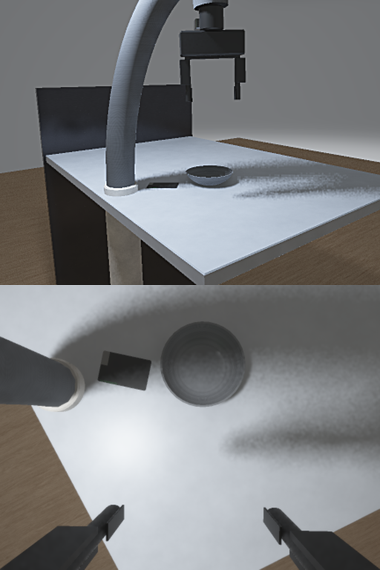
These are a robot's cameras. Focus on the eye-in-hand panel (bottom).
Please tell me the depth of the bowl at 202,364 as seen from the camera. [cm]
Approximately 39.9 cm.
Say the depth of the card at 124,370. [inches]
Approximately 15.9 in.
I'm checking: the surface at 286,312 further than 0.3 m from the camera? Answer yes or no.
Yes.
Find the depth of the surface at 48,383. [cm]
Approximately 30.6 cm.
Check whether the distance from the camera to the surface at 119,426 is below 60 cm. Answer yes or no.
Yes.
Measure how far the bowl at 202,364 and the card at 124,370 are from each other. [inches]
Approximately 5.4 in.
